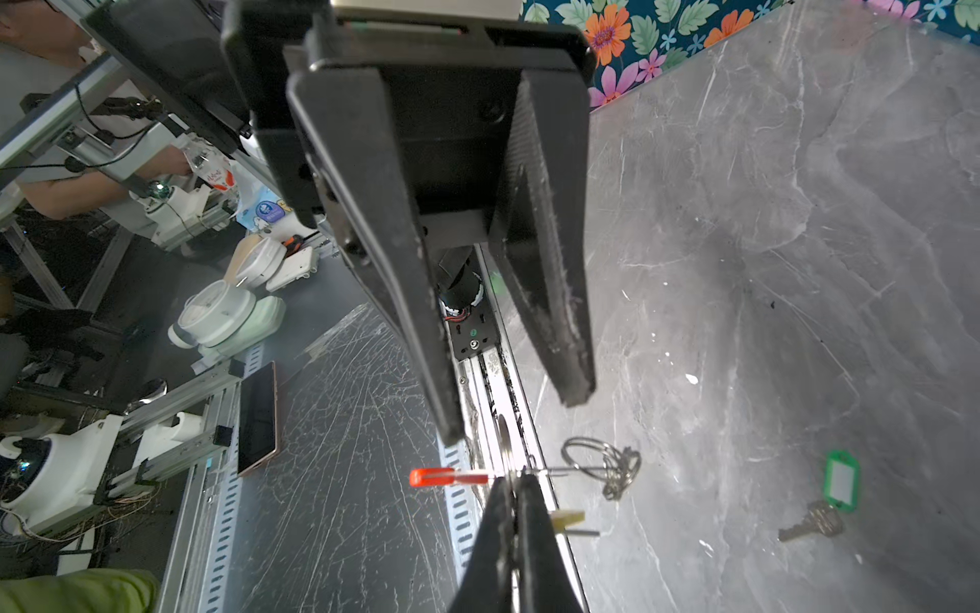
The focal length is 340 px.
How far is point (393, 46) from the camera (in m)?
0.082
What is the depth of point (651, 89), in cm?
63.1
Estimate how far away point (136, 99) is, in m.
0.553
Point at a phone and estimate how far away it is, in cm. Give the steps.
Location: (260, 399)
Opposite edges: (259, 369), (259, 465)
Size in the image = 465 - 369 = 96 px
Real size: about 16.2 cm
Depth = focal length * real size / size in the image = 340 * 16.2 / 96 = 57.4 cm
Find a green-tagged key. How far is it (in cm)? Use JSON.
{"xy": [842, 479], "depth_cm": 30.8}
